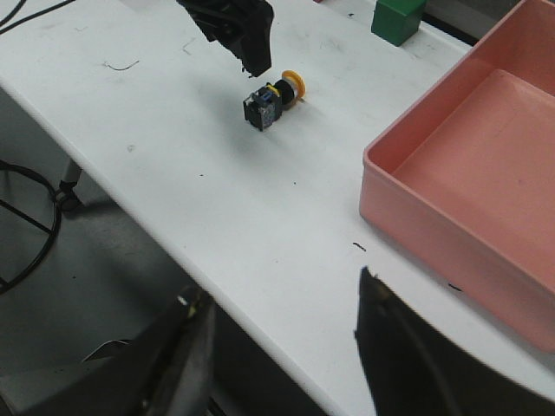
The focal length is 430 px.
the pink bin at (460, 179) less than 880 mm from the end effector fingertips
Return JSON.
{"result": true}

